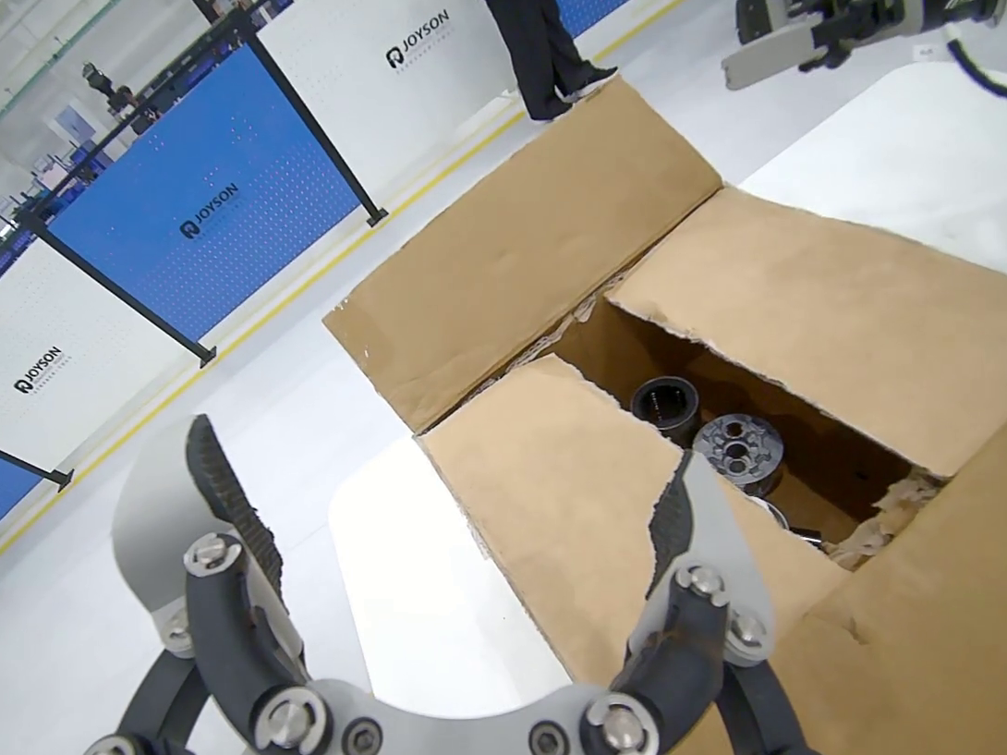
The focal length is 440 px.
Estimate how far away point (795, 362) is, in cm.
23.2
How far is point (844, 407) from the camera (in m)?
0.209
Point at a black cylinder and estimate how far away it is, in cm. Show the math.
Location: (661, 402)
Endpoints: (639, 386), (698, 422)
Span in the image = √((698 - 639)² + (422 - 386)²) = 69 px
Physical span ≈ 5.2 cm
Distance from the camera = focal length × physical span / span in the image = 440 × 5.2 / 69 = 33.2 cm
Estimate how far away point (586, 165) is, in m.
0.331
